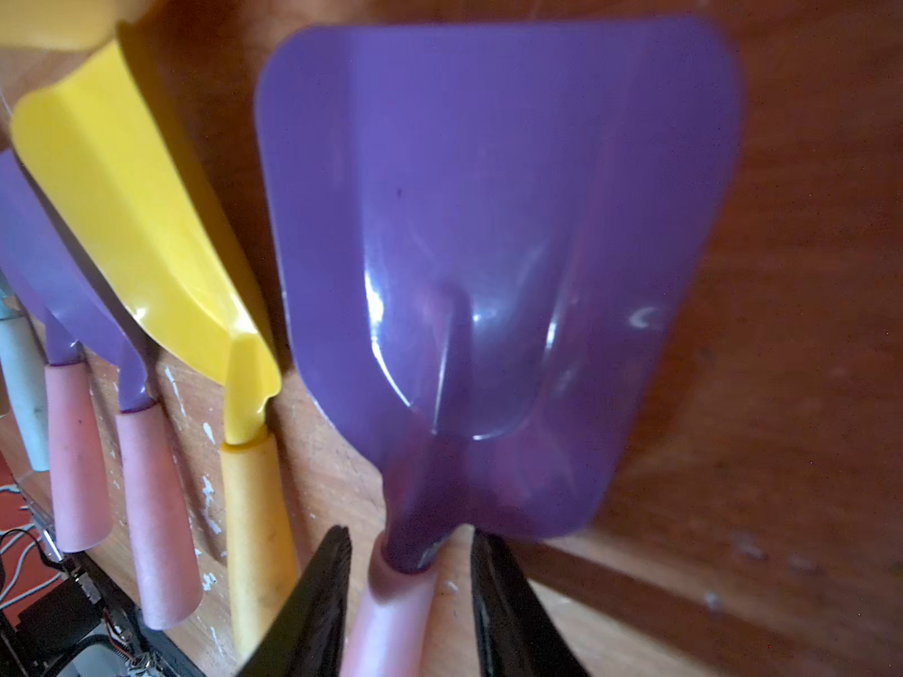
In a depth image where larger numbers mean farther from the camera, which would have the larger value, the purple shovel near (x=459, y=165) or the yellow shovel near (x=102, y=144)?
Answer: the yellow shovel
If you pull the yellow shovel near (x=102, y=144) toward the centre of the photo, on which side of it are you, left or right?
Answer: right
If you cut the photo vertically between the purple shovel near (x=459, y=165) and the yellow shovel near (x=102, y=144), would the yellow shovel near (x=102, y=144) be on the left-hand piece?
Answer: yes
